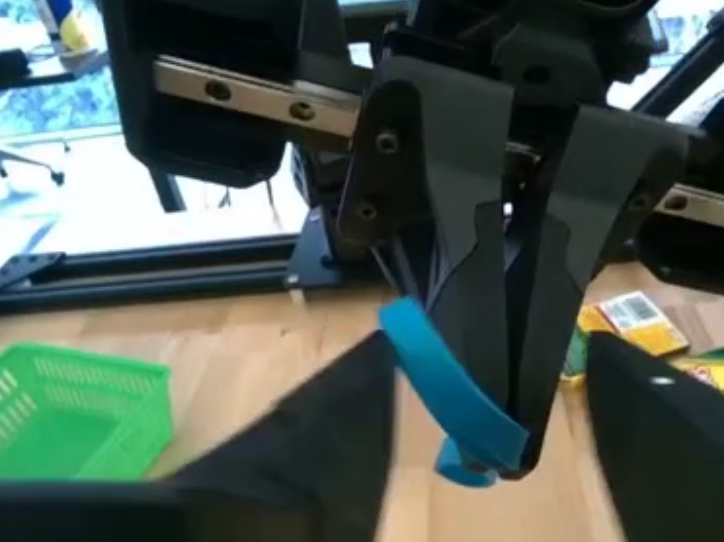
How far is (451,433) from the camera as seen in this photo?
0.349ft

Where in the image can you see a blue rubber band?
[436, 371]

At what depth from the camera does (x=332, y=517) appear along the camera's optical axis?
0.07 meters

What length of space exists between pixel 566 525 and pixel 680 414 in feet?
1.07

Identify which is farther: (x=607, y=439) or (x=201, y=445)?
(x=201, y=445)

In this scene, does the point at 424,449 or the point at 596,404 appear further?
the point at 424,449

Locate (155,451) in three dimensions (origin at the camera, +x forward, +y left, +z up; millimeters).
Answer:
(461, 142, -125)

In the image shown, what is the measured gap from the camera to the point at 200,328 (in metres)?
0.58

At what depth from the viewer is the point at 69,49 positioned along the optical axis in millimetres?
1833

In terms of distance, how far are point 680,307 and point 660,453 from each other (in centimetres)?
46.8

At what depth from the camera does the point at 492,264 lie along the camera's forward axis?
12.3 centimetres

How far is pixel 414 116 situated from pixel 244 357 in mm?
435

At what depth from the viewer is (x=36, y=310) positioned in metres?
0.65

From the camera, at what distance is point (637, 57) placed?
14.9cm

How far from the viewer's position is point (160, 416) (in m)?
0.46

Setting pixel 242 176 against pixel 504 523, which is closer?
pixel 242 176

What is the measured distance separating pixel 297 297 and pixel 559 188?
1.563 ft

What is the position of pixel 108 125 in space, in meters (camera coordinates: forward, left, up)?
(3.483, 1.334, 0.775)
